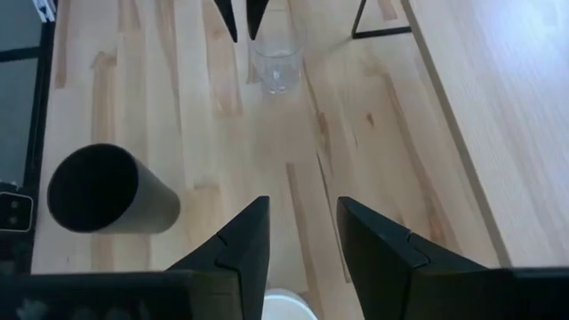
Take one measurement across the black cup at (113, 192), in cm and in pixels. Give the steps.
Real size ≈ 7.5 cm
Opposite edges: (113, 145), (113, 232)
Size in pixels = 232 − 145 = 87 px
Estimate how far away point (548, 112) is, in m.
0.241
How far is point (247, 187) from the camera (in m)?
0.374
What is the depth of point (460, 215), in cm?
36.0
